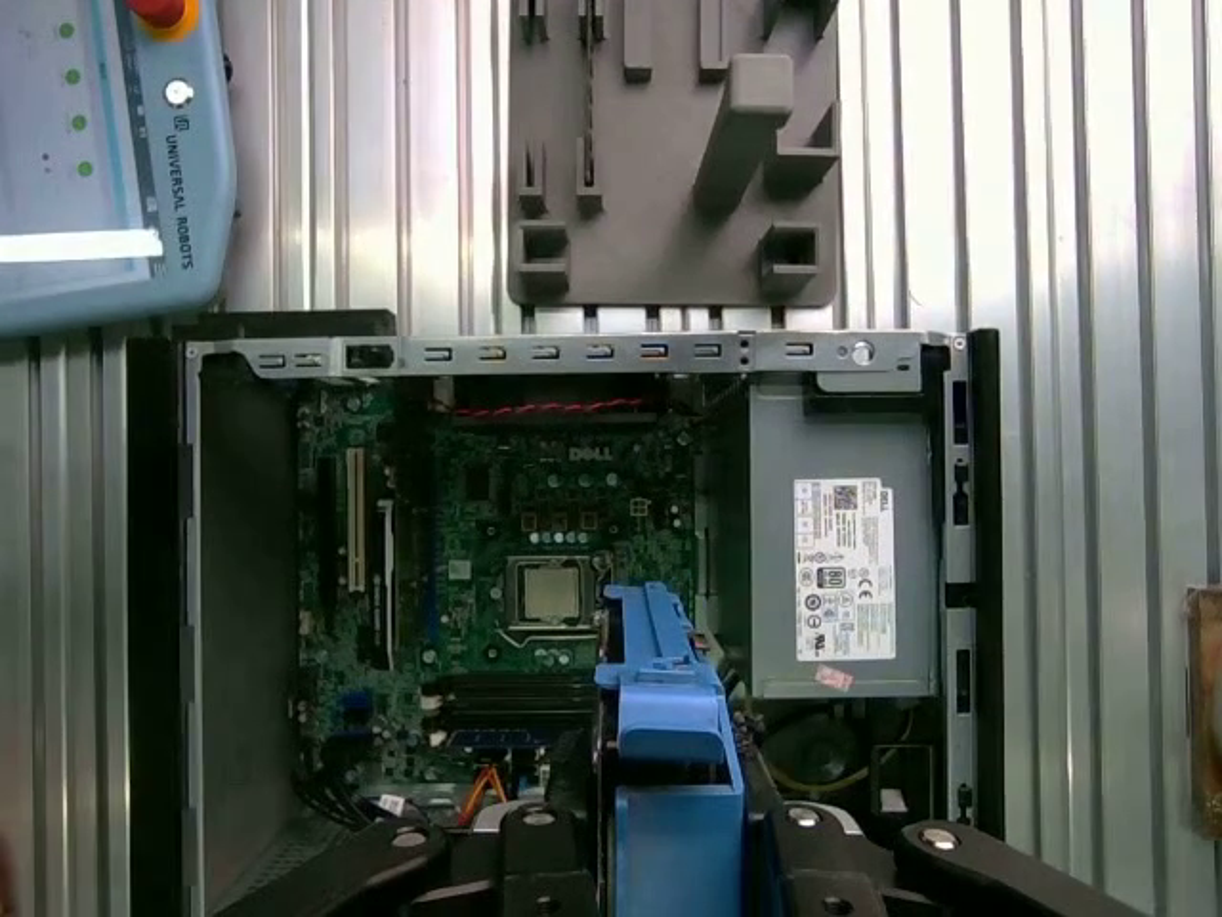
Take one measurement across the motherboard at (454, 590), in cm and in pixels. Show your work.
Physical span ≈ 24.2 cm
Endpoints: (299, 589), (694, 592)
Span in the image = sqrt((694 - 299)^2 + (592 - 589)^2) = 395 px
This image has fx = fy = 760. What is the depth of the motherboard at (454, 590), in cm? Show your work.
Depth = focal length * physical span / span in the image = 760 * 24.2 / 395 = 46.6 cm
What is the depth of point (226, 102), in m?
0.445
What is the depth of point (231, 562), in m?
0.351
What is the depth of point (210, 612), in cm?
32.4
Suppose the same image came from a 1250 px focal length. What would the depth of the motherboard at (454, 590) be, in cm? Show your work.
Depth = focal length * physical span / span in the image = 1250 * 24.2 / 395 = 76.6 cm
